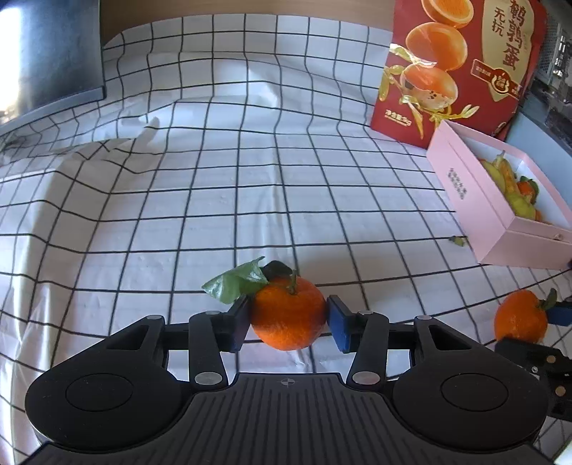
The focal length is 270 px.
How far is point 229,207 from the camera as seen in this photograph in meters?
0.244

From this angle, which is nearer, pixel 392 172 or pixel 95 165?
pixel 95 165

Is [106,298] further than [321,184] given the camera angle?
No

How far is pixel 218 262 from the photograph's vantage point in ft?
0.665

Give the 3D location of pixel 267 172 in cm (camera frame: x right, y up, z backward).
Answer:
(-2.1, 6.8, -28.2)

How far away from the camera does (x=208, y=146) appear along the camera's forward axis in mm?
314

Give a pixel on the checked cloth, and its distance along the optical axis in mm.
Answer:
(232, 179), 272 mm

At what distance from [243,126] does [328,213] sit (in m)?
0.170

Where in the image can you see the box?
(476, 200)

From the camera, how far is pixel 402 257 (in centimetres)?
22.1

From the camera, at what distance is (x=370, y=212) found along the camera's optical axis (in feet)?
0.834

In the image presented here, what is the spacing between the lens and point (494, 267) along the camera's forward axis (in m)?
0.218

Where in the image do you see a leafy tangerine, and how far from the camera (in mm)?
(288, 317), 123 mm

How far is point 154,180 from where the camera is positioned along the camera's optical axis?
26.3 cm

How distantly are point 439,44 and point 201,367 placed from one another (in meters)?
0.410

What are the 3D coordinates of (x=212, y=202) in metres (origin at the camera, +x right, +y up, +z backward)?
(-0.070, 0.032, -0.247)

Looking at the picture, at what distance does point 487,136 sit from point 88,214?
525 mm

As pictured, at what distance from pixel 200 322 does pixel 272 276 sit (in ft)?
0.175

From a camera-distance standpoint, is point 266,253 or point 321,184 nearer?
point 266,253

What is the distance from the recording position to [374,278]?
20.4cm
